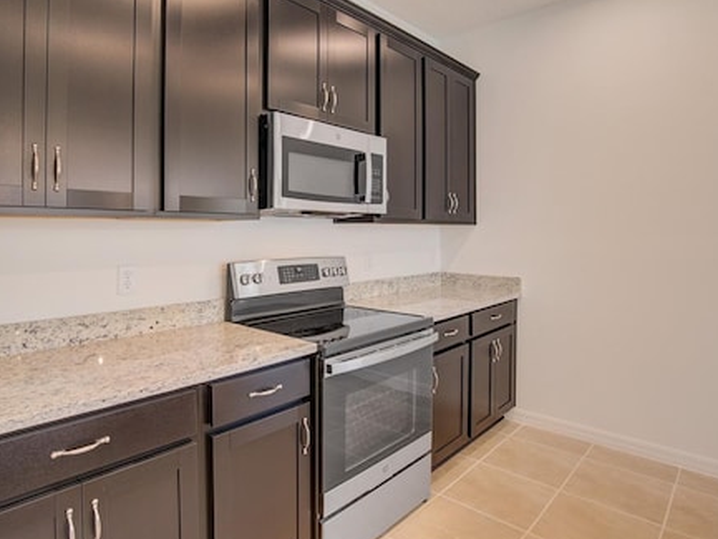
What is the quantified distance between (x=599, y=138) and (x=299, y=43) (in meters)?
1.99

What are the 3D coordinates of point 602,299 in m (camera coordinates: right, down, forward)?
(1.53, 0.18, 2.95)

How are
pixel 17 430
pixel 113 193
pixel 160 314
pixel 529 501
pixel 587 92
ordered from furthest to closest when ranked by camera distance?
1. pixel 587 92
2. pixel 529 501
3. pixel 160 314
4. pixel 113 193
5. pixel 17 430

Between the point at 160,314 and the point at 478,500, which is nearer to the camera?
the point at 160,314

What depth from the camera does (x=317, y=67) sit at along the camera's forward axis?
6.97ft

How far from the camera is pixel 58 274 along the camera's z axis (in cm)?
162

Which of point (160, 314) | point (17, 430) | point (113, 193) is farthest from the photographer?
point (160, 314)

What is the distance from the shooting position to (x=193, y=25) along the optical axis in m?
1.62

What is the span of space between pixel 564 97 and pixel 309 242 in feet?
6.41

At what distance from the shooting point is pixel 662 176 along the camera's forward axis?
2669mm

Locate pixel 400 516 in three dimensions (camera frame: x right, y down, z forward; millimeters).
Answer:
(184, 1122, 2176)

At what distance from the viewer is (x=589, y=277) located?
9.79 feet

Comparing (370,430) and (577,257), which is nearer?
(370,430)

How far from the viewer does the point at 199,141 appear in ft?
5.52

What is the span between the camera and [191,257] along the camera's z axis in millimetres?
2027

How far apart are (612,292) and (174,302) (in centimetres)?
256

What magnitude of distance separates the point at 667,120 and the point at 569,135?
53cm

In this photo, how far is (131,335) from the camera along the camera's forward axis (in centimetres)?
181

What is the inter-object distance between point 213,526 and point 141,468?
35 cm

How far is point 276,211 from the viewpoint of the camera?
2014 millimetres

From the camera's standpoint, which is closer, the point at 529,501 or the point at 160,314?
the point at 160,314

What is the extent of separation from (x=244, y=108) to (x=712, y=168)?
250cm

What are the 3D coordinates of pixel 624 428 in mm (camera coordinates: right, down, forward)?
(1616, 962, 2926)
